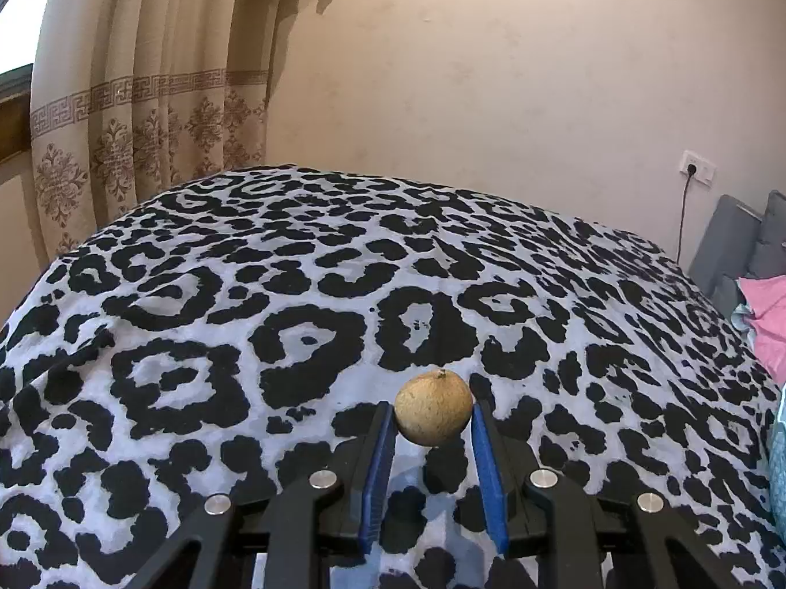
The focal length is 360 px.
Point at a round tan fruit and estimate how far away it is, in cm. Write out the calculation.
Pixel: (435, 402)
Endpoints: (398, 427), (468, 387)
Size in the image = √((468 - 398)² + (427 - 387)²) = 81 px
Actual size ≈ 2.7 cm
Depth = focal length × actual size / size in the image = 360 × 2.7 / 81 = 12.0 cm
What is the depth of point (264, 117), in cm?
95.3
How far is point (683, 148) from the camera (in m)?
0.93
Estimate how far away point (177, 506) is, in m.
0.11
